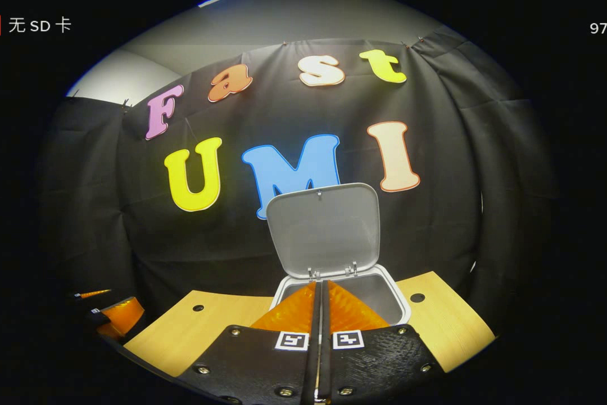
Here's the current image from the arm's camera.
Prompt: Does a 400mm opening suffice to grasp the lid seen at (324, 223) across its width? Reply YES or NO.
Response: YES

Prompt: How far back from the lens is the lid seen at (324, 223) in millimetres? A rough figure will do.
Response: 302mm

